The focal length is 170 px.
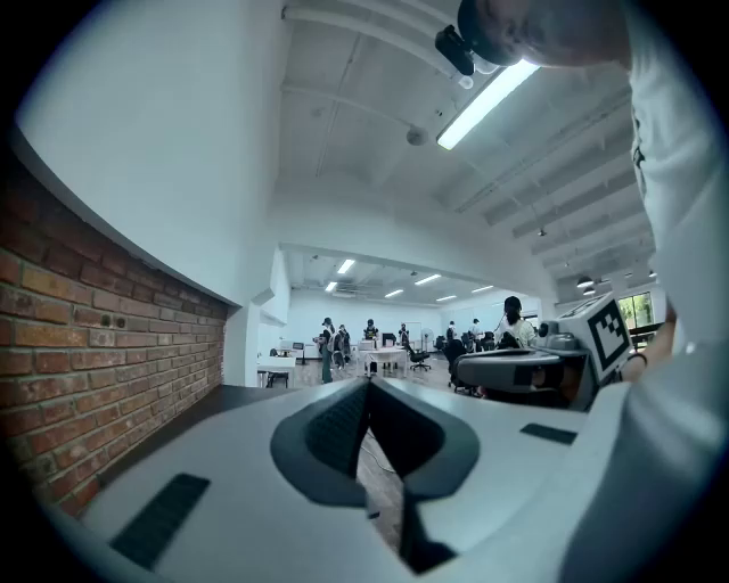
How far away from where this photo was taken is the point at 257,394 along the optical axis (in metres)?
1.027

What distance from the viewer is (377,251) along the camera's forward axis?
2.049m

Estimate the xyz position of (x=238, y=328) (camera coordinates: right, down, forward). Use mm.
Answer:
(-1066, 292, 1265)

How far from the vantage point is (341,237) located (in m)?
1.905

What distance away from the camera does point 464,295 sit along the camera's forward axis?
4.802m

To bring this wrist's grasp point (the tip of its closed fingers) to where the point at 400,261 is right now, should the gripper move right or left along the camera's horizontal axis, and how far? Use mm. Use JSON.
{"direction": "right", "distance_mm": 452}

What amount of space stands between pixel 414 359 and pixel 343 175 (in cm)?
506.0

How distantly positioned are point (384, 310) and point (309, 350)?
2856 mm

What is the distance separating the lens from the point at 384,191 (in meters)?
2.292

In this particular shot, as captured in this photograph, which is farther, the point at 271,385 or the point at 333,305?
the point at 333,305

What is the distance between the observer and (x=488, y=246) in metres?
3.119

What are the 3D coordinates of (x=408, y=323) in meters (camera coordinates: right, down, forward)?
(1.391, 0.945, 5.321)

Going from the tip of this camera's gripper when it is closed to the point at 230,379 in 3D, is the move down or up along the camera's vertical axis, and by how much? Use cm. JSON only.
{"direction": "down", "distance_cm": 66.3}

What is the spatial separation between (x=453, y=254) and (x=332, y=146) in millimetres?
2335

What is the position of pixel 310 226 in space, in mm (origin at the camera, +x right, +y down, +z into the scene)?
(-595, -755, 1790)

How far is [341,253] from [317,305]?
12.679ft

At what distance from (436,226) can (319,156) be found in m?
1.987

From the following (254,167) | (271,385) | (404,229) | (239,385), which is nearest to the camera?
(254,167)

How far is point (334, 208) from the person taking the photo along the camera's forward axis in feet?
6.358

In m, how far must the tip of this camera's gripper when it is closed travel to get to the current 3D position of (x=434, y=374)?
5.291

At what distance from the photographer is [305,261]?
14.003ft

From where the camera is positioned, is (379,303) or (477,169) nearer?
(477,169)

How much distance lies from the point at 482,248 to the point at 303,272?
4.596 m

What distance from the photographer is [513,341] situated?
129.0 cm

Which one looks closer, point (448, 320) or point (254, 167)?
point (254, 167)

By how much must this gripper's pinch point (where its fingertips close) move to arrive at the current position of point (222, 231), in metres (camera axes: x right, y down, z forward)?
(-0.803, -0.405, 0.669)

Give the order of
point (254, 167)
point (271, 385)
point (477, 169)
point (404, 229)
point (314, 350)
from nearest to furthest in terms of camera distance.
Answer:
point (254, 167) < point (477, 169) < point (404, 229) < point (271, 385) < point (314, 350)
